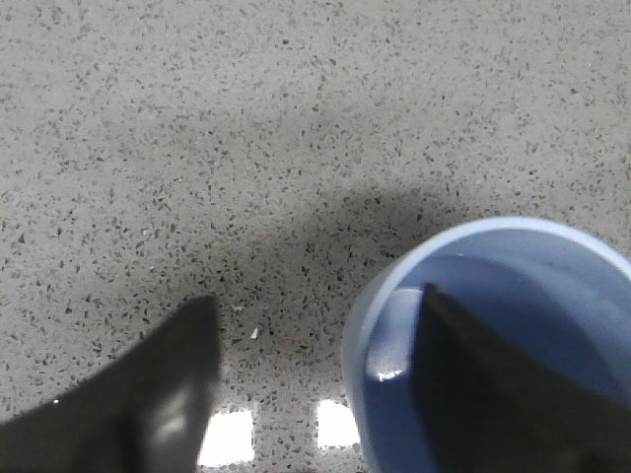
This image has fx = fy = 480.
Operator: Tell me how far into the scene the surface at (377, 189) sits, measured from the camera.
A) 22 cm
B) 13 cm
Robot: A)
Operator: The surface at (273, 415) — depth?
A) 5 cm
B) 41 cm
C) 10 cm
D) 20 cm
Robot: D)
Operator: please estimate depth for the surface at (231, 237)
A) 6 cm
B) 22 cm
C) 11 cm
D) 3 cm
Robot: B)
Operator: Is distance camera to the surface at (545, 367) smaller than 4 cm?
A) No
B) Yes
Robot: A)
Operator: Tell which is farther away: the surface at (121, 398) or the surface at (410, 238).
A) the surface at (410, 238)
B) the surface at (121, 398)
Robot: A)
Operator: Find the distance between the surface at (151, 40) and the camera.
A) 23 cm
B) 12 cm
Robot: A)
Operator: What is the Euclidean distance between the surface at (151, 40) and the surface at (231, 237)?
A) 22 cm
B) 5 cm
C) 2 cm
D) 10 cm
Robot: D)
